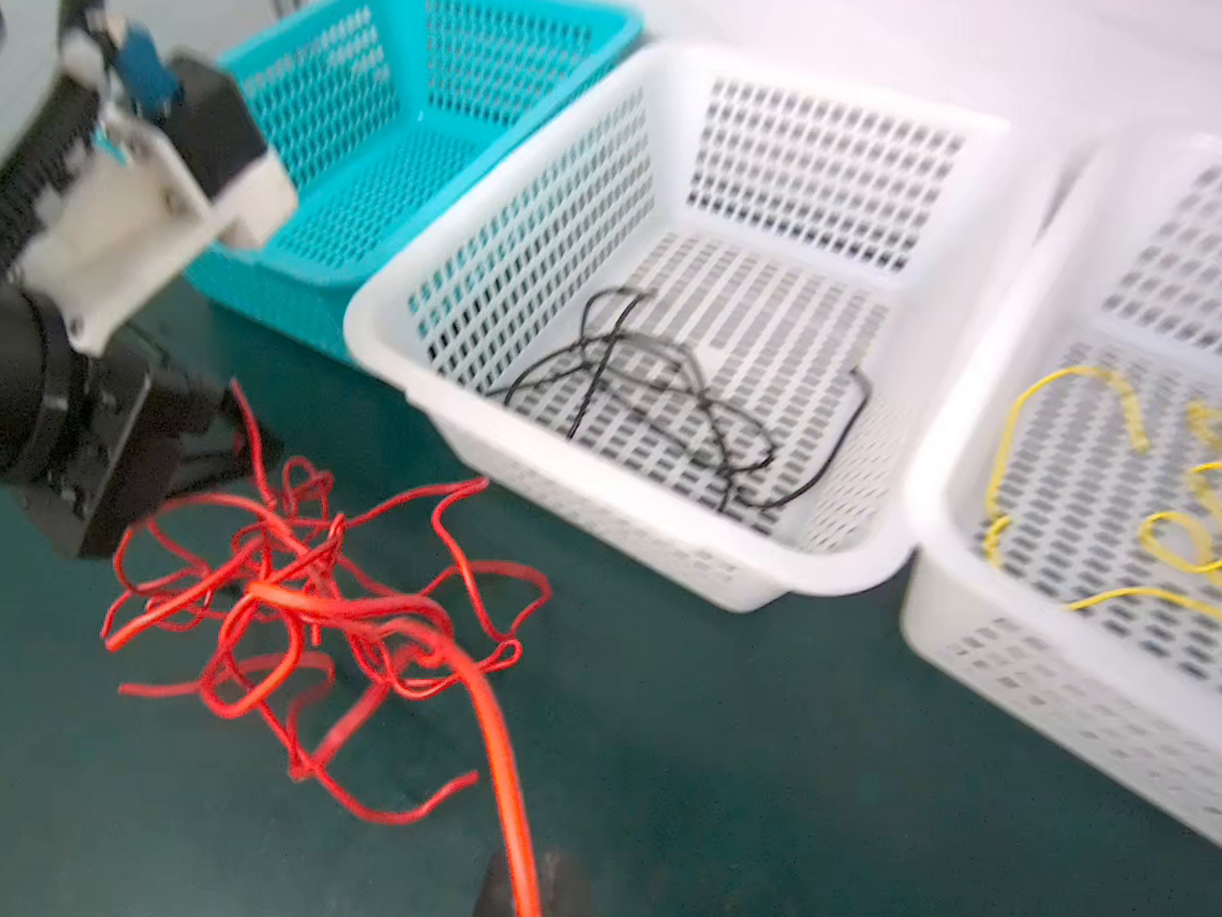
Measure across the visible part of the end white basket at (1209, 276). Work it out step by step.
Physical size ≈ 33.4 cm
Opposite edges: (1151, 138), (1151, 800)
Apparent size = 800 − 138 = 662 px
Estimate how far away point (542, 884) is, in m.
0.085
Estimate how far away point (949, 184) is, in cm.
39.3
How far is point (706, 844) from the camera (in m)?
0.268
